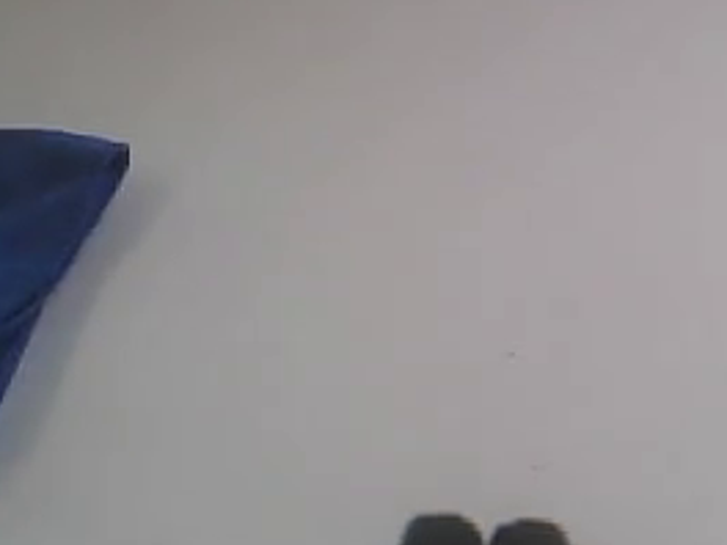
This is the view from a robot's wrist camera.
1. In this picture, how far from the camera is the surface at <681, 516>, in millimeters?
Approximately 349 mm.
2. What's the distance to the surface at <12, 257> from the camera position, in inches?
Approximately 17.5 in.
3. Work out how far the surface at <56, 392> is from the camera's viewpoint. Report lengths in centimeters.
Approximately 40.5 cm.
